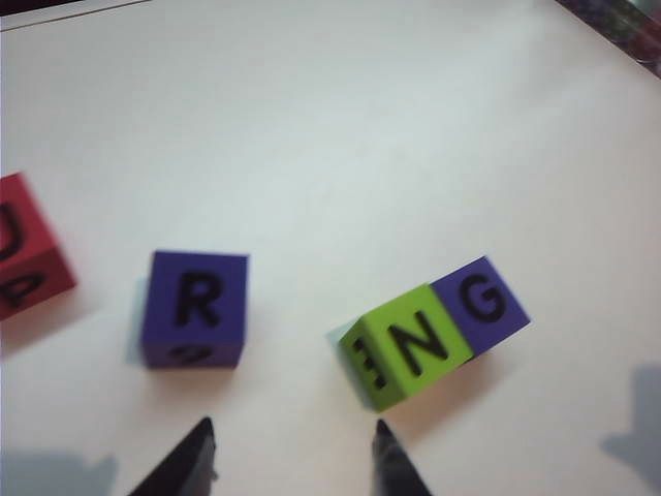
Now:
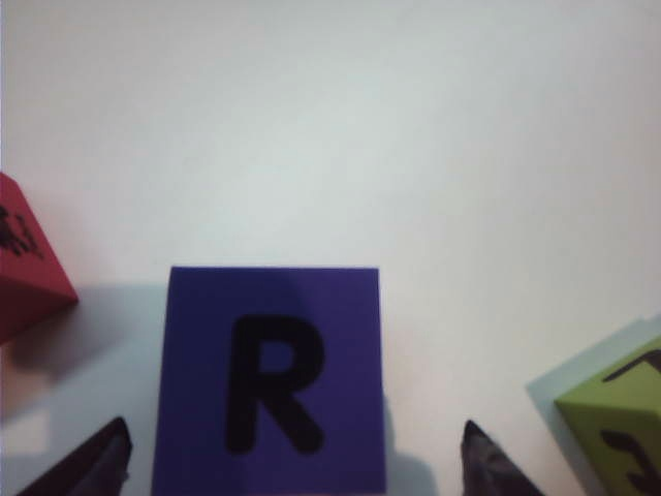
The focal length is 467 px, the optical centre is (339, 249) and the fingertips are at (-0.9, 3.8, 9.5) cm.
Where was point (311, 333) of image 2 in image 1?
[217, 279]
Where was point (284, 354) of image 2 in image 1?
[204, 287]
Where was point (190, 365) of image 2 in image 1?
[162, 289]
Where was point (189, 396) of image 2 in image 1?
[161, 301]
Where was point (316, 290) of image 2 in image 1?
[220, 263]
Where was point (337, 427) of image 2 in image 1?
[226, 316]
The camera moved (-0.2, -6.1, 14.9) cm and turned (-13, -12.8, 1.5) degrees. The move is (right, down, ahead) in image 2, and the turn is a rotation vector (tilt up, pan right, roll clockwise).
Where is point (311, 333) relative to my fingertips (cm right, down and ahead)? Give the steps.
Same point in image 1: (217, 279)
Lens distortion: small
With the camera's turn undone = (217, 279) rotated by (13, 12.8, -1.5) degrees = (323, 174)
Shift in y = 174 - 333 = -159 px
Pixels from centre = 174 - 249 = -75 px
Depth = (focal length × move down - pixels from centre × move ahead) / shift = (467 × (-6.1) - (-75) × 14.9) / (-159) = (-2848.7 - (-1117.5)) / (-159) = -1731.2 / (-159) = 10.9 cm
Right of the camera = (x - centre x) × depth / focal length = (311 - 339) × 10.9 / 467 = -0.7 cm
Down from the camera = (y - centre y) × depth / focal length = (333 - 249) × 10.9 / 467 = 2.0 cm
From the fingertips = (right, down, depth) - fingertips = (-0.7, 2.0, 10.9) - (-0.9, 3.8, 9.5) = (0.2, -1.8, 1.4) cm
Would the fingertips close on that exact spot? no
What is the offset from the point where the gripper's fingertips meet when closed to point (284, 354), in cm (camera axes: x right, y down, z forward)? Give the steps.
Same point in image 1: (204, 287)
Lens distortion: small
With the camera's turn undone = (204, 287) rotated by (13, 12.8, -1.5) degrees = (311, 183)
Shift in y = 183 - 354 = -171 px
Pixels from centre = 183 - 249 = -66 px
Depth = (focal length × move down - pixels from centre × move ahead) / shift = (467 × (-6.1) - (-66) × 14.9) / (-171) = (-2848.7 - (-983.4)) / (-171) = -1865.3 / (-171) = 10.9 cm
Right of the camera = (x - centre x) × depth / focal length = (284 - 339) × 10.9 / 467 = -1.3 cm
Down from the camera = (y - centre y) × depth / focal length = (354 - 249) × 10.9 / 467 = 2.5 cm
From the fingertips = (right, down, depth) - fingertips = (-1.3, 2.5, 10.9) - (-0.9, 3.8, 9.5) = (-0.4, -1.3, 1.4) cm
Would the fingertips close on that exact spot? no
